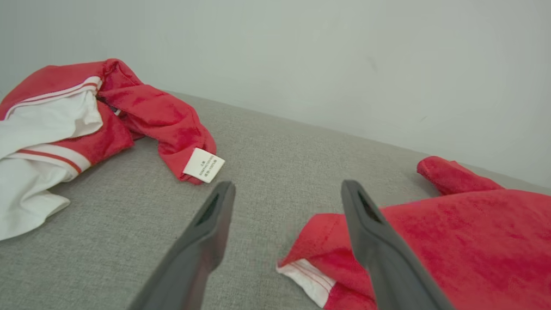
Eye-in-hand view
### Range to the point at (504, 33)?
~48.8 cm

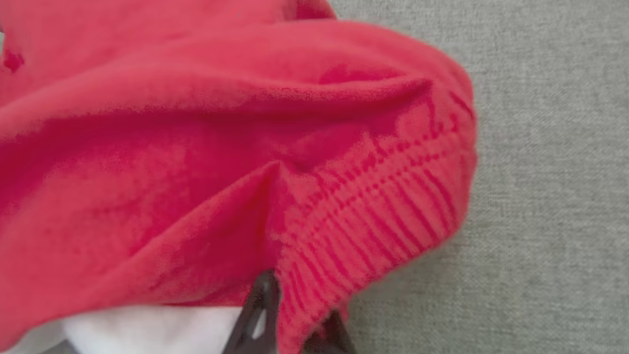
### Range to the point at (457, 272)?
~10.9 cm

